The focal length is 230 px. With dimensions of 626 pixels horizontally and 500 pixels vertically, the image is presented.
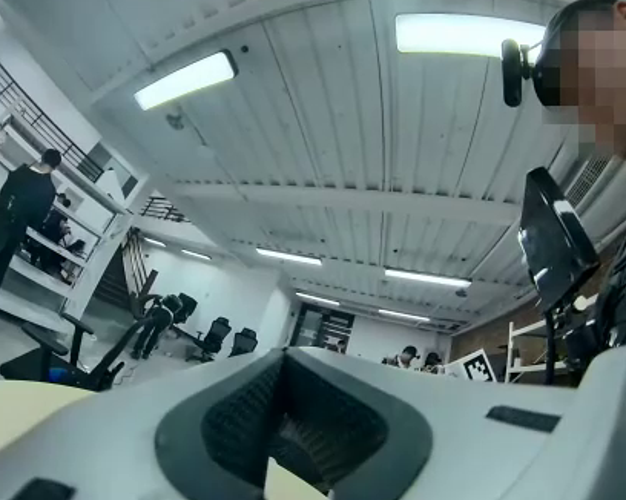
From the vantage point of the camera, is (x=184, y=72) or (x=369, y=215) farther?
(x=369, y=215)

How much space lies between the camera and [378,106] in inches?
63.44

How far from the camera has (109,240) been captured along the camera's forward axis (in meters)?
2.477

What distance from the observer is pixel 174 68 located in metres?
1.513

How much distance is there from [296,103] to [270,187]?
4.305 feet

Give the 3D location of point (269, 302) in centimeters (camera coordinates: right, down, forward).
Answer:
(-90.2, 112.8, 478.7)

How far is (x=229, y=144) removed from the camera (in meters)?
2.379

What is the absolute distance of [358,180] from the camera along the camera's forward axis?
244.2 centimetres

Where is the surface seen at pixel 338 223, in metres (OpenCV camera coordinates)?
(0.368, -0.384, 3.338)

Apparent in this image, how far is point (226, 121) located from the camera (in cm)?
206.5

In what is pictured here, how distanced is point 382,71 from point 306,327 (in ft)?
16.583

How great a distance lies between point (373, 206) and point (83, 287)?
387.6 cm

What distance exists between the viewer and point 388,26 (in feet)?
3.452

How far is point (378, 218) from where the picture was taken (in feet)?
9.788

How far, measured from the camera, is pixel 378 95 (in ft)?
5.019

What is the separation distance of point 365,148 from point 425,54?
959mm

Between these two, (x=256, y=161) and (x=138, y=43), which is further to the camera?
(x=256, y=161)

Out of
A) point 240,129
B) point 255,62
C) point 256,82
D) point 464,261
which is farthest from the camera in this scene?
point 464,261

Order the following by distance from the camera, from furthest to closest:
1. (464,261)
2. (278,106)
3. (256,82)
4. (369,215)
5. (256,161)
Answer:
(464,261)
(369,215)
(256,161)
(278,106)
(256,82)

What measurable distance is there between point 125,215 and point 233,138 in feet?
6.367

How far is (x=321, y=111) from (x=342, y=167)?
0.684 metres

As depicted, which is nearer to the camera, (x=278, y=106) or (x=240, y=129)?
(x=278, y=106)

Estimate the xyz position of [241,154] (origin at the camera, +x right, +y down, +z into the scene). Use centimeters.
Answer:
(-81.8, -112.7, 248.5)
